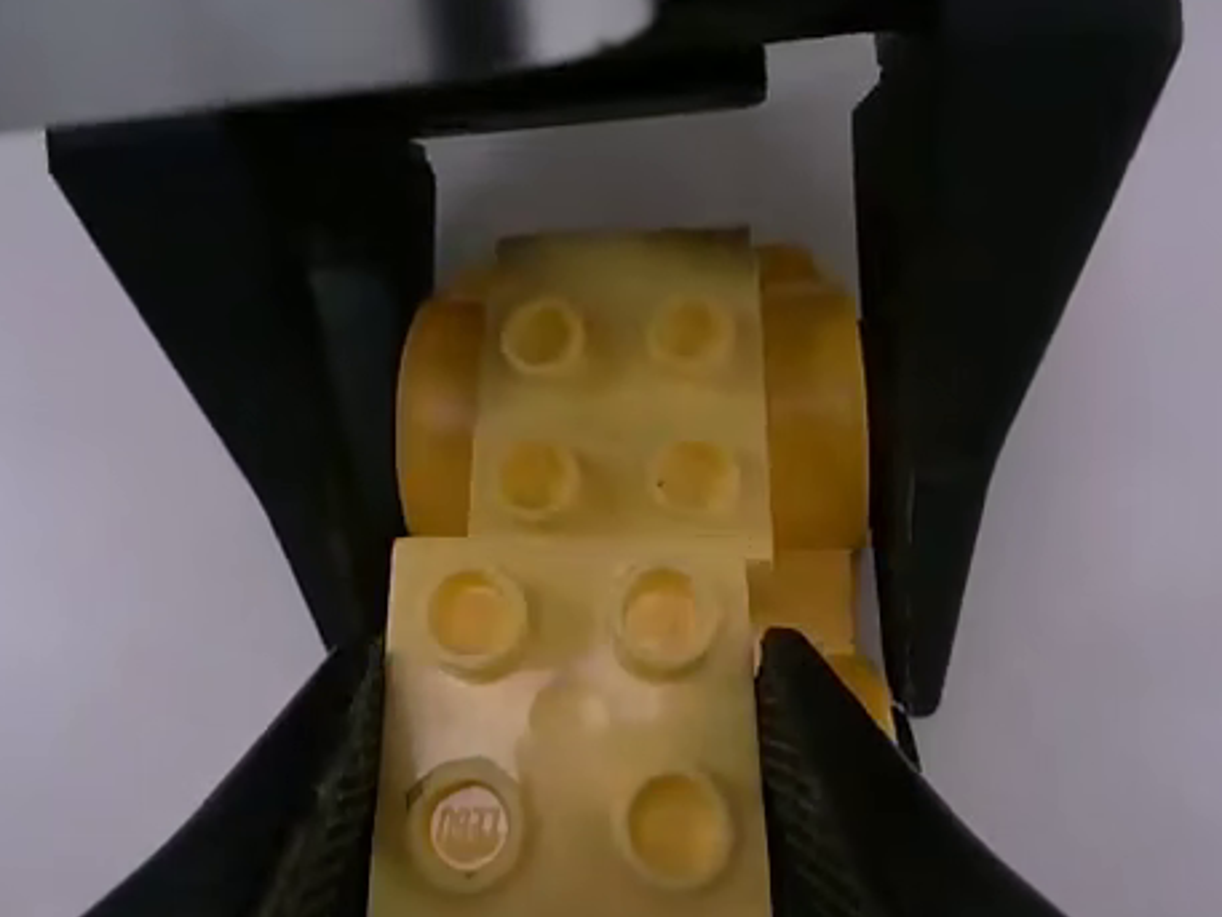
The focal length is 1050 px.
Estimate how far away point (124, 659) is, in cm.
14.7
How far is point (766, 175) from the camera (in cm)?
17.0
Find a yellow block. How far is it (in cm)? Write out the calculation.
Pixel: (570, 798)
Edge pixels: (386, 740), (755, 740)
Size in the image = 755 - 386 = 369 px
Real size ≈ 3.1 cm
Depth = focal length · real size / size in the image = 1050 · 3.1 / 369 = 8.8 cm
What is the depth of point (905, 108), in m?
0.092
